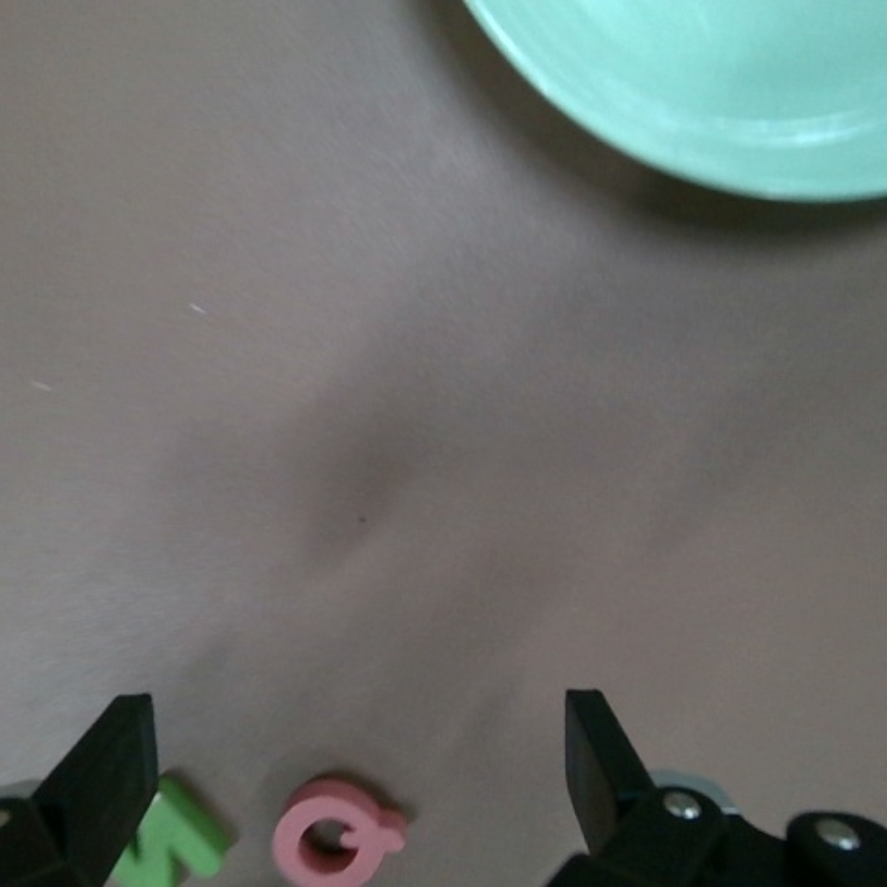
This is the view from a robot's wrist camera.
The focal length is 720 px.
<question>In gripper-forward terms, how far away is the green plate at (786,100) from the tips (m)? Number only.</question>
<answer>0.031</answer>
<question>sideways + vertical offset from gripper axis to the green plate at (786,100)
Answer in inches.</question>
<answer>right 4.2 and up 5.7</answer>
